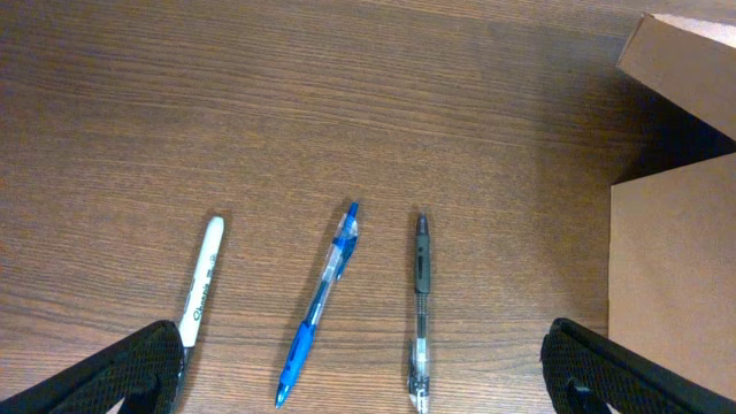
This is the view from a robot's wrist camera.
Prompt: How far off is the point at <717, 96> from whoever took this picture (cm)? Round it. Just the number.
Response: 21

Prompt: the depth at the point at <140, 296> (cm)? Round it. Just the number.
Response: 25

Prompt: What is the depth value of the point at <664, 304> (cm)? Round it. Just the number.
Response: 23

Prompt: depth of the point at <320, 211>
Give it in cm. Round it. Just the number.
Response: 27

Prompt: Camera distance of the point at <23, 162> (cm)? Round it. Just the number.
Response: 26

